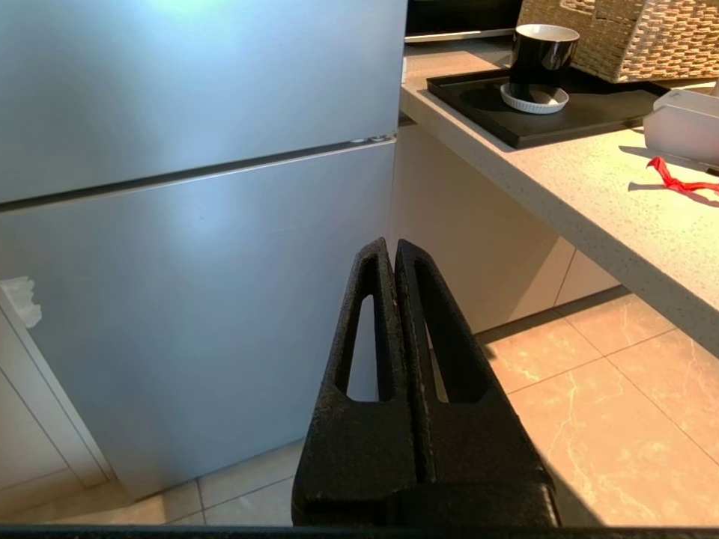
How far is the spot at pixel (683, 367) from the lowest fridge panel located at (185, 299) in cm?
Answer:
149.8 centimetres.
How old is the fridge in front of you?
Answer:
I can't tell its age from a photo.
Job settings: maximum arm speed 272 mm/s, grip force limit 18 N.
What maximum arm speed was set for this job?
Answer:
The maximum arm speed is set to 272 mm/s.
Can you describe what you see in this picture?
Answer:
My black gripper jaws point into a kitchen with a silvery-blue fridge on the left, a speckled countertop on the right holding a black tray, a dark cup and a woven basket, and a tiled floor below.
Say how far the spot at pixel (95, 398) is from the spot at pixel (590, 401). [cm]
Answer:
126.7 centimetres.
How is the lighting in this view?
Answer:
Bright, warm light falls on the countertop and part of the floor, casting clear shadows.
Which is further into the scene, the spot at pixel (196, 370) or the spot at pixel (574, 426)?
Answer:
The spot at pixel (574, 426).
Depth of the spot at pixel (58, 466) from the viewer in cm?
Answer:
101.9 centimetres.
